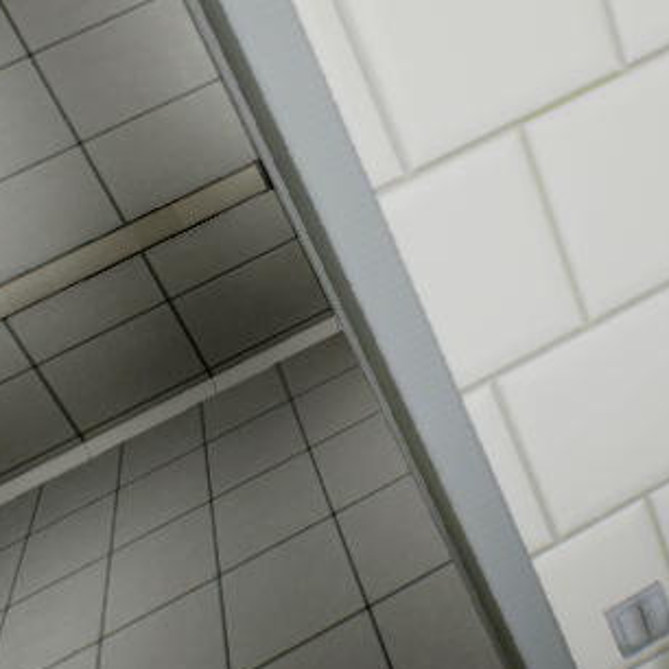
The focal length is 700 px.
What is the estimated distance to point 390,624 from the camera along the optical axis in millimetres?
2345

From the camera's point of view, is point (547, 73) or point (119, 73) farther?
point (119, 73)

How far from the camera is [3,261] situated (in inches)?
144

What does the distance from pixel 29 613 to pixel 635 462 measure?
302 cm

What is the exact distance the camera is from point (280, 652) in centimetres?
243

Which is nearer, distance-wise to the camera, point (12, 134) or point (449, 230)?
point (449, 230)

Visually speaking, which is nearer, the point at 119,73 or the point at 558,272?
the point at 558,272

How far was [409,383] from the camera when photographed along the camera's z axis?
2.48ft

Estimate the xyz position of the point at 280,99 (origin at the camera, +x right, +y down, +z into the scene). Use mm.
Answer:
(-49, -217, 616)

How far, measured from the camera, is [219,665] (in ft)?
8.19

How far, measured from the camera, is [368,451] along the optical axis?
313cm

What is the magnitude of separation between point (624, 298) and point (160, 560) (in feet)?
8.93

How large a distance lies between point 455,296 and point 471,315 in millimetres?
30

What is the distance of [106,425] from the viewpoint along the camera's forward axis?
4.14 meters

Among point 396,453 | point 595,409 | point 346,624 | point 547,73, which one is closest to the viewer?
point 547,73

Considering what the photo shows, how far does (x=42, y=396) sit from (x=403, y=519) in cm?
232

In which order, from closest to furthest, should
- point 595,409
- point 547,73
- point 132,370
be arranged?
point 547,73, point 595,409, point 132,370

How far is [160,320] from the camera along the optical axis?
399 centimetres

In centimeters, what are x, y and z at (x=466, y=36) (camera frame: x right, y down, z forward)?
(13, -29, 64)

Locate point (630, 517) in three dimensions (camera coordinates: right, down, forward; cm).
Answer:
(37, 22, 91)

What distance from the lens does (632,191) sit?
747 mm

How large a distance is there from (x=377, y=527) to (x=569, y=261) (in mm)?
2114

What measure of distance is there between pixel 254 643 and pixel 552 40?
2.32m
